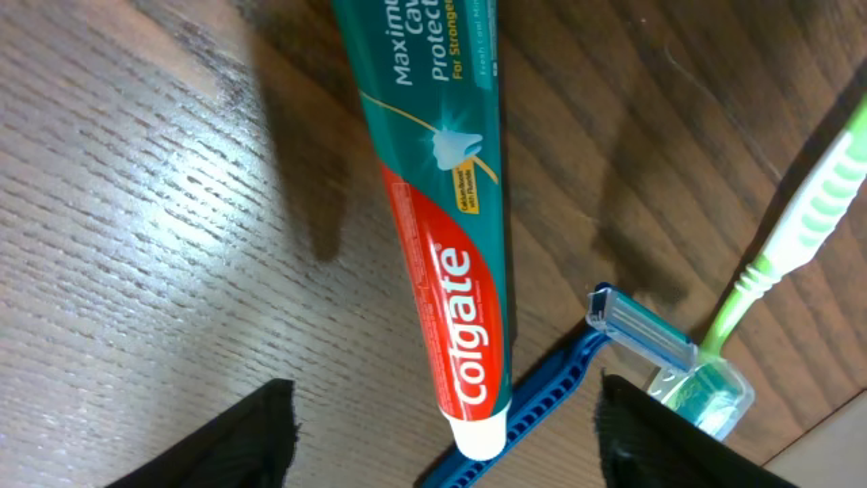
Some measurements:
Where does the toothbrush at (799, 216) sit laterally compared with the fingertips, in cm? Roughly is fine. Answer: Right by 10 cm.
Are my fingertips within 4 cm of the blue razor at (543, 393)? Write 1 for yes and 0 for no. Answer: 0
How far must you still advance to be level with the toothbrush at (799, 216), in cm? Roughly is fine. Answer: 4 cm.
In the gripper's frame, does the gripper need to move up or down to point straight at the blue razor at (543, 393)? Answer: Down.
